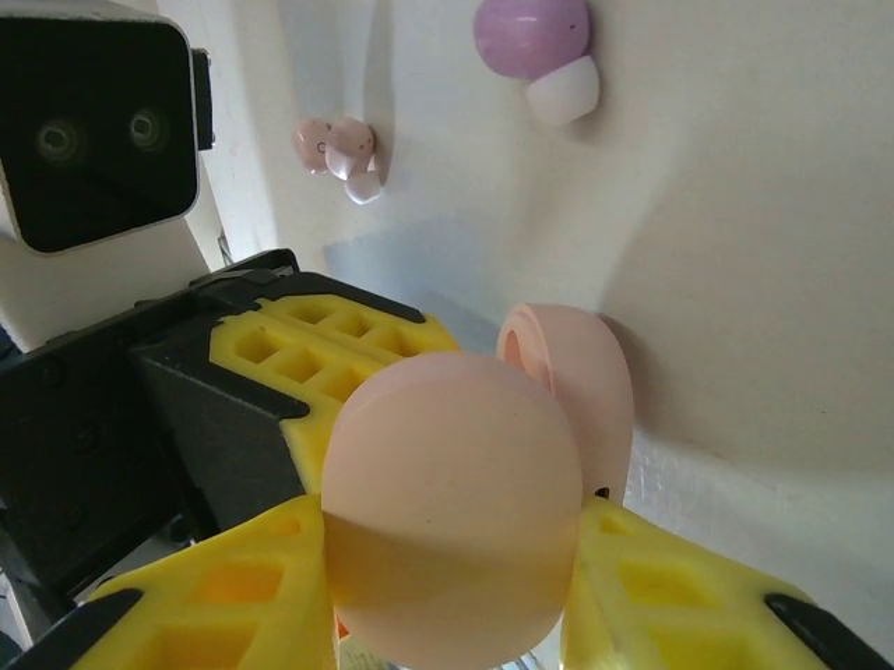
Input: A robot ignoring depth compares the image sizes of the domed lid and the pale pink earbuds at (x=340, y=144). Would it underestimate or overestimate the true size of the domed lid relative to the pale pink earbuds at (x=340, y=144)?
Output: overestimate
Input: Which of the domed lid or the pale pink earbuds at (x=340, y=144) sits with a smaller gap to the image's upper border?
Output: the pale pink earbuds
